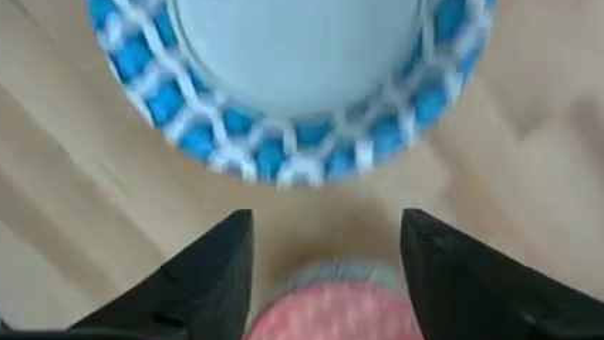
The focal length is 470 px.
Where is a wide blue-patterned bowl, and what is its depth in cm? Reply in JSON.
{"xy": [292, 14], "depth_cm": 24.4}
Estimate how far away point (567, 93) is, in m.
0.250
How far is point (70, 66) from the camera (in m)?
0.267
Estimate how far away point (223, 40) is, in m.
0.252
